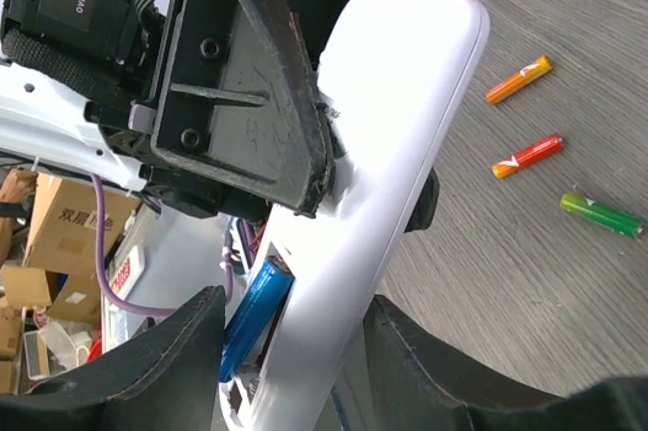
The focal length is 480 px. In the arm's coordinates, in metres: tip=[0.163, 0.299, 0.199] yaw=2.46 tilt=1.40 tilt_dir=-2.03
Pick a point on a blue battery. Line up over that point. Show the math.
Blue battery: pixel (269, 289)
Where the gripper would land: (294, 298)
Gap right in the image ≈ 0.008 m, ignoring height (the point only appears left of the landing spot because of the viewpoint)
Gap up in the image ≈ -0.002 m
Image right, in the arm's axes = (cos(yaw), sin(yaw)) = (cos(2.46), sin(2.46)) = (-0.777, 0.630)
Image up, in the arm's axes = (-sin(yaw), cos(yaw)) = (-0.630, -0.777)
Move = gap right · image right + gap up · image up = 0.008 · (-0.777, 0.630) + (-0.002) · (-0.630, -0.777) = (-0.005, 0.007) m
New position = tip + move = (0.163, 0.299) + (-0.005, 0.007) = (0.158, 0.306) m
Length of the move = √((-0.005)² + 0.007²) = 0.009 m
Lined up to begin with (within 0.02 m)? 0.009 < 0.02, so yes
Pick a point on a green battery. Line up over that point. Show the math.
Green battery: pixel (578, 204)
Where the gripper would land: (294, 298)
Gap right in the image ≈ 0.028 m
Gap up in the image ≈ 0.080 m
Image right, in the arm's axes = (cos(yaw), sin(yaw)) = (cos(2.46), sin(2.46)) = (-0.777, 0.630)
Image up, in the arm's axes = (-sin(yaw), cos(yaw)) = (-0.630, -0.777)
Move = gap right · image right + gap up · image up = 0.028 · (-0.777, 0.630) + 0.080 · (-0.630, -0.777) = (-0.072, -0.045) m
New position = tip + move = (0.163, 0.299) + (-0.072, -0.045) = (0.091, 0.254) m
Length of the move = √((-0.072)² + (-0.045)²) = 0.085 m
Lined up to begin with (within 0.02 m)? 0.085 ≥ 0.02, so no
